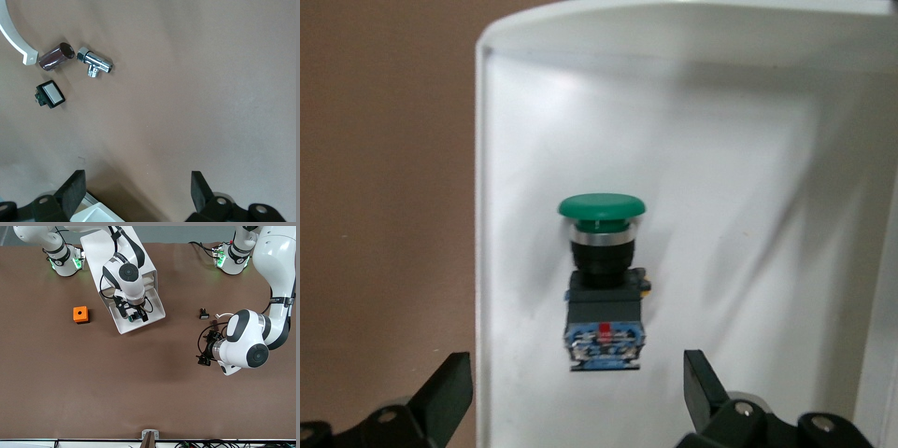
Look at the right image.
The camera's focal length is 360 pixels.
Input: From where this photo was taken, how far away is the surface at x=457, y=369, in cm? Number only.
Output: 13.6
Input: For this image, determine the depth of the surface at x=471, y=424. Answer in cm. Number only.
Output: 27.9
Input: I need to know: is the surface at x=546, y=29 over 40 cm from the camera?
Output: No.
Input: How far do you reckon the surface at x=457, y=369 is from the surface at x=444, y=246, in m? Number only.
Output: 0.144
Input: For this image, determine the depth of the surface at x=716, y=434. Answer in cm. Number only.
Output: 9.1
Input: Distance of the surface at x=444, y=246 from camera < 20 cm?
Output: No.
